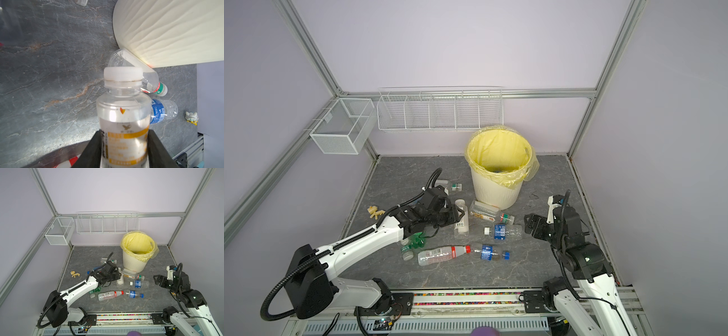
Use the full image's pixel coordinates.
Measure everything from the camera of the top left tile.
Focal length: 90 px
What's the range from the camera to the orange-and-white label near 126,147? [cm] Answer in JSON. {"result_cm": 7.6}
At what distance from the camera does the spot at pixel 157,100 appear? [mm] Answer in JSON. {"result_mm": 264}
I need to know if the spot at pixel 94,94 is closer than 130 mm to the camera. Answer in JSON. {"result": false}
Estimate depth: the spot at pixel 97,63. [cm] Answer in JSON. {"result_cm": 23.5}
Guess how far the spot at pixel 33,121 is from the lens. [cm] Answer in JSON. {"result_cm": 18.4}
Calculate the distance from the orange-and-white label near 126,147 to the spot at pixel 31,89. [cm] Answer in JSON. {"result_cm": 19.0}
